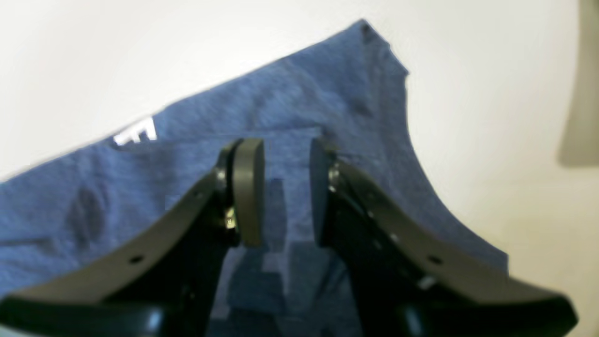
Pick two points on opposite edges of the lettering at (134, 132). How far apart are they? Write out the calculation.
Real span ≈ 2.9 cm
Opposite edges: (113, 137), (154, 128)
Span in pixels = √((154 - 113)² + (137 - 128)²) = 42 px
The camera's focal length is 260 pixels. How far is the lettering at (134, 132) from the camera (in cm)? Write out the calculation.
Distance = focal length × real span / span in pixels = 260 × 2.9 / 42 = 18.0 cm
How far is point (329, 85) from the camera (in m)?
0.17
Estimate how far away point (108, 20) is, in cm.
18.3
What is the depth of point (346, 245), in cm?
8.6
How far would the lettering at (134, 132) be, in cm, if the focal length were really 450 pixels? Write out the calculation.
Distance = focal length × real span / span in pixels = 450 × 2.9 / 42 = 31.1 cm
